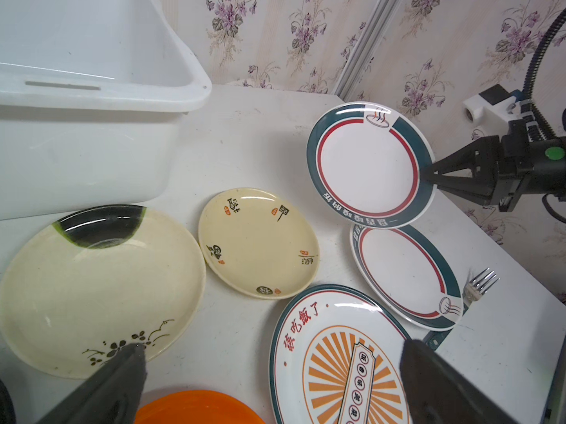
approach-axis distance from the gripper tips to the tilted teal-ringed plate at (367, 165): 28.5 cm
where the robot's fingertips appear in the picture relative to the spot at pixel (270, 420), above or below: above
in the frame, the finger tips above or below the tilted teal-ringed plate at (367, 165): below
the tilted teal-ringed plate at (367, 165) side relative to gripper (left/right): right
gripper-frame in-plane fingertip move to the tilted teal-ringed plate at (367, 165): right by 13.2 cm and down by 2.9 cm
